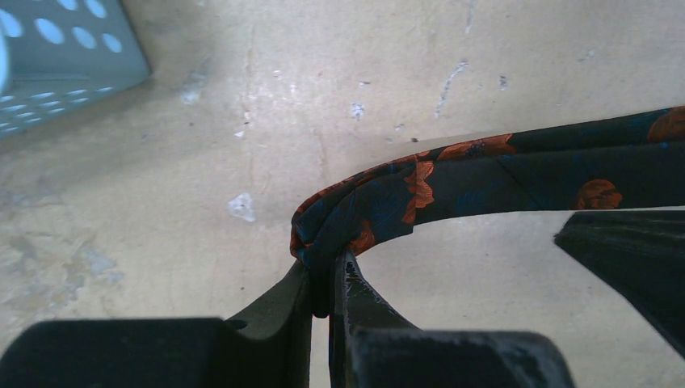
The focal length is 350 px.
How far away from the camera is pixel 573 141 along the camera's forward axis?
16.1 centimetres

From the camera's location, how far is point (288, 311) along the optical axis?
8.2cm

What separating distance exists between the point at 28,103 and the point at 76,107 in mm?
44

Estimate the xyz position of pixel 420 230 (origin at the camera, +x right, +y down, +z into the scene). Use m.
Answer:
(0.040, 0.018, 0.193)

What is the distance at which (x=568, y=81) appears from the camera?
161mm

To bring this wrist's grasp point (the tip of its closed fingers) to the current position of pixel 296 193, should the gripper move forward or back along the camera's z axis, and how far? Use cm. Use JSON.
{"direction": "forward", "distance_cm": 4.5}

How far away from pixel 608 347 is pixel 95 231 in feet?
1.051

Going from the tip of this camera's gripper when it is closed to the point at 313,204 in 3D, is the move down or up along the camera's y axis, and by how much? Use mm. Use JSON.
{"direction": "up", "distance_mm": 22}

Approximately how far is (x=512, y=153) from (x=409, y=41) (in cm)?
7.2

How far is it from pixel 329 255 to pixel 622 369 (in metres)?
0.207

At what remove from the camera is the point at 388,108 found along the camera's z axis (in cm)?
17.4

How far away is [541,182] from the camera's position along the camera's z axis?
16.3cm

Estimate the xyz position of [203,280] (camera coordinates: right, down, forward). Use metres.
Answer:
(-0.092, 0.052, 0.219)

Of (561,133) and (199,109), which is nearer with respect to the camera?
(561,133)

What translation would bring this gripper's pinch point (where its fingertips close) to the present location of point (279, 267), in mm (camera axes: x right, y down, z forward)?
(-33, 18, 62)

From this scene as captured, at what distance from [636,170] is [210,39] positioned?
0.691 ft

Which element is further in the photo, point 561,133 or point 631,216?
point 561,133

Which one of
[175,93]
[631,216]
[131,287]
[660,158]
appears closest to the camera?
[631,216]

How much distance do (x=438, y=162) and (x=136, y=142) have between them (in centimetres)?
16.5

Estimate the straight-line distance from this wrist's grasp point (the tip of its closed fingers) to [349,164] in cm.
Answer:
5.7

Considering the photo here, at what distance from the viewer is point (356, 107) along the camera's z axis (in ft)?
0.574

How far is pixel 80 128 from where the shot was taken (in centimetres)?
19.4

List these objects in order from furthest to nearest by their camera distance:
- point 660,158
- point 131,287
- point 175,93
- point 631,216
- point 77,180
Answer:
point 131,287
point 77,180
point 175,93
point 660,158
point 631,216

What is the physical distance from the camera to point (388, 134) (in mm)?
178

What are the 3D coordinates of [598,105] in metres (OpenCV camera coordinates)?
(0.119, -0.044, 0.163)

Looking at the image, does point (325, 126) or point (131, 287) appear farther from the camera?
point (131, 287)

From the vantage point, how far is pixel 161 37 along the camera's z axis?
17.4 centimetres
